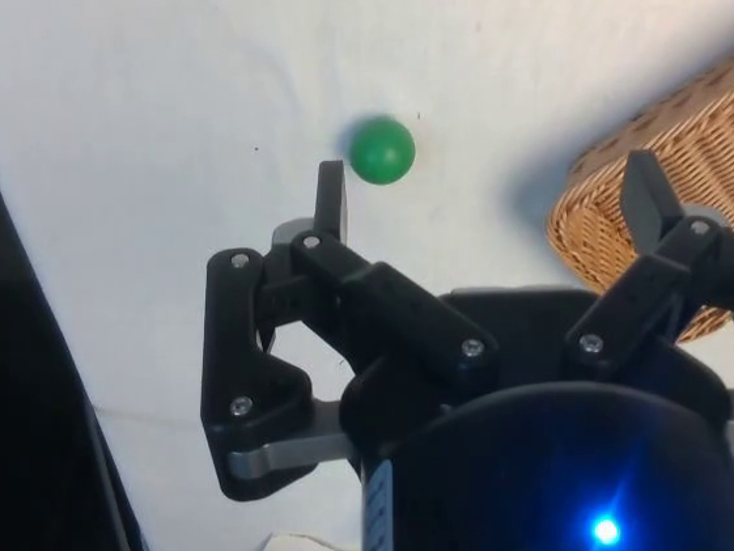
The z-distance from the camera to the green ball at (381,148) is 50.9 centimetres.
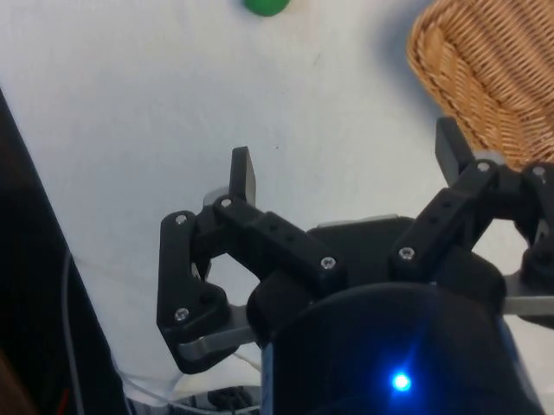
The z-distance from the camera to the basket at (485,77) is 46.1 centimetres.
